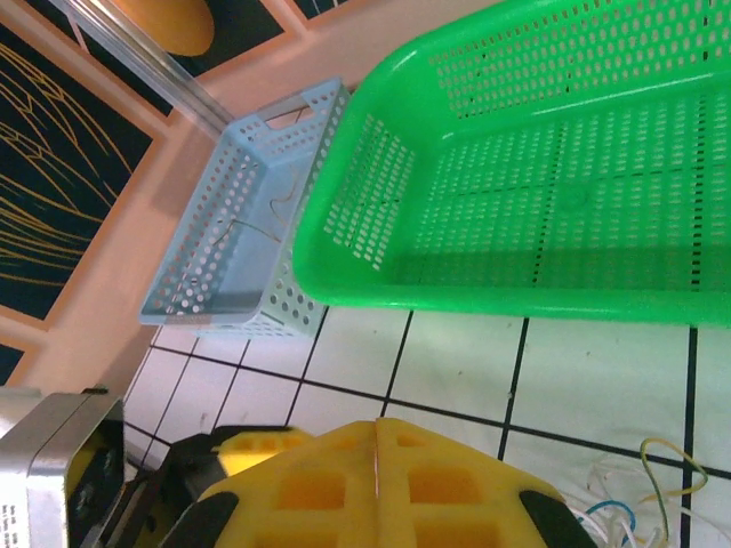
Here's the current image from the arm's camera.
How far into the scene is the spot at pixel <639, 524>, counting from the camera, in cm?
It's 23.8cm away.
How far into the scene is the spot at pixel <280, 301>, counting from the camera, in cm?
It's 39.9cm away.
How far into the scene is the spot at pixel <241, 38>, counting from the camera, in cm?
It's 60.2cm away.
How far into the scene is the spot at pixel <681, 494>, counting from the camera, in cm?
It's 23.4cm away.
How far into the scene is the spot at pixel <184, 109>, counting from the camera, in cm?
It's 72.5cm away.
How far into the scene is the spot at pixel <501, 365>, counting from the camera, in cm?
It's 32.2cm away.
